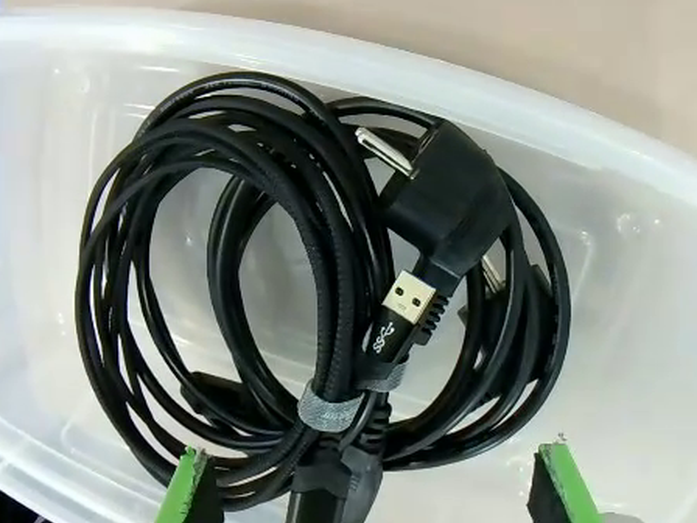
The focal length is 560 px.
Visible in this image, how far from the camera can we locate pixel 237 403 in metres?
0.250

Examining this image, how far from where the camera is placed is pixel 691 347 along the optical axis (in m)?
0.234

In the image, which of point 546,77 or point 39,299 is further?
point 39,299

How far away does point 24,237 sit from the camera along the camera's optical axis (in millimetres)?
269

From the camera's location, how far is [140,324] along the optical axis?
0.966 feet

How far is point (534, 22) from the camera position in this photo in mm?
203

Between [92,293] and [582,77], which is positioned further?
[92,293]

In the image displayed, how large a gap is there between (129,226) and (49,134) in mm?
87

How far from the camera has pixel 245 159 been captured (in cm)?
18.0

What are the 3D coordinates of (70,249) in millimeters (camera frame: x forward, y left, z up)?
(289, 155, 9)

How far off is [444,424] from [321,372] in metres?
0.061

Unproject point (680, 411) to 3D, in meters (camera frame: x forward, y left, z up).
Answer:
(0.247, -0.170, -0.074)

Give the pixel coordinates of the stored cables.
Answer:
(302, 290)

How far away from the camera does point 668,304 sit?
23.0cm

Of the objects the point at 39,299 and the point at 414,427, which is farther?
the point at 39,299

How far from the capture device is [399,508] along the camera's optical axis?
27.0 centimetres

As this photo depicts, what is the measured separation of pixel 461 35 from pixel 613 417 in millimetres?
198

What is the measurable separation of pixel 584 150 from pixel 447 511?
217 millimetres
